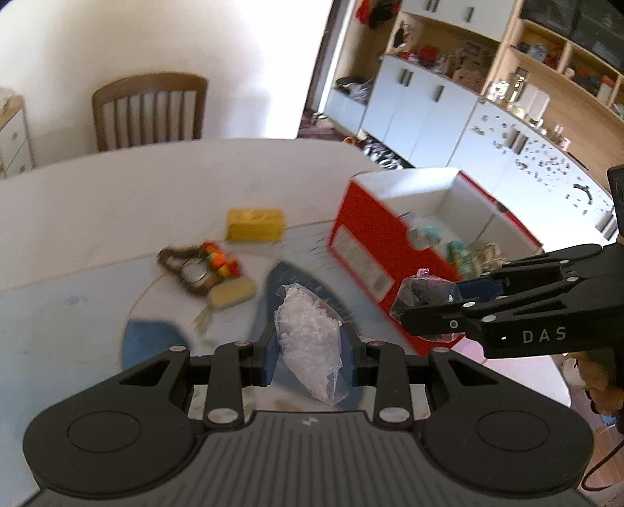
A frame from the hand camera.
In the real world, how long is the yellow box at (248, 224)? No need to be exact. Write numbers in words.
Seven centimetres
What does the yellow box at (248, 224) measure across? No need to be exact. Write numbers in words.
Four centimetres
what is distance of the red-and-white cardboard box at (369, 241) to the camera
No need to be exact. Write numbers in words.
Thirty-two centimetres
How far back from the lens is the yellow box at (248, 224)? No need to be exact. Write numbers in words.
Thirty-four centimetres
